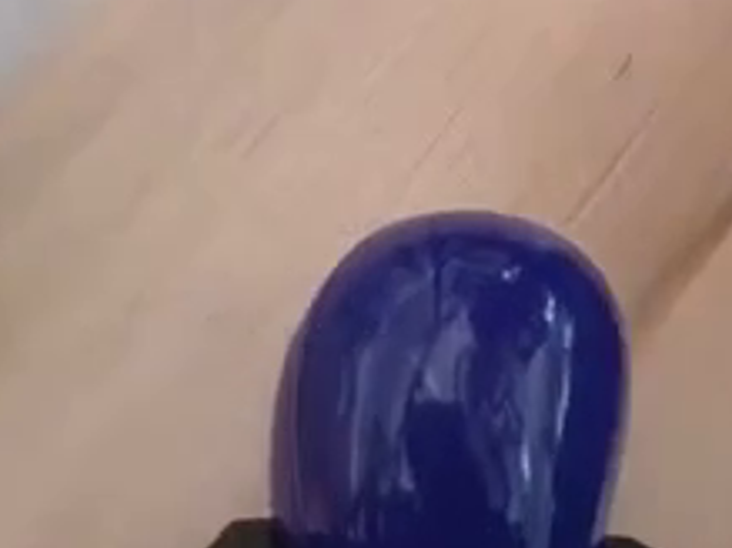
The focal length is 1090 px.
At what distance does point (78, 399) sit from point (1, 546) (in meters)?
0.02

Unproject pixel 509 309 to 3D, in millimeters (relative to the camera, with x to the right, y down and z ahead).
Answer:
(13, 3, 97)

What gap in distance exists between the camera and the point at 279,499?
10.2 cm

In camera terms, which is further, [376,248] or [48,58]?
[48,58]

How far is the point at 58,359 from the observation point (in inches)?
5.39

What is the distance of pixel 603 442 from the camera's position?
0.10 metres

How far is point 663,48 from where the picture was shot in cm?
15.7

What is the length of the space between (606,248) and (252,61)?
0.178 feet

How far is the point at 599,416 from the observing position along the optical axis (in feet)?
0.32

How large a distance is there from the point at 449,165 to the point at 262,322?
0.03 m

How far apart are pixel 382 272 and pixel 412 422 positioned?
0.049 feet

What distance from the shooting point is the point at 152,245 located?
143 millimetres

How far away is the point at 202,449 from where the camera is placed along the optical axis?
134mm

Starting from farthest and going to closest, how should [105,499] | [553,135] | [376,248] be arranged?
[553,135]
[105,499]
[376,248]

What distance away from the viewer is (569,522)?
94 millimetres

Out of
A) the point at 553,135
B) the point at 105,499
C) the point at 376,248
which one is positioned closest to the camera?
the point at 376,248

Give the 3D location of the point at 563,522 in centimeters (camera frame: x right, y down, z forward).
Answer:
(1.7, 2.2, 9.3)

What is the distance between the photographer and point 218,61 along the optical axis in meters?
0.15

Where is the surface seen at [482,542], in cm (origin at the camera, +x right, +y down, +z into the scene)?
(1.0, 2.3, 9.2)

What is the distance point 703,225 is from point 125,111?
79mm

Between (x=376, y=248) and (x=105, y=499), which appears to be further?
(x=105, y=499)

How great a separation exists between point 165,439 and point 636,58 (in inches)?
3.27

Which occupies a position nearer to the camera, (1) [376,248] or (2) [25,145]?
(1) [376,248]
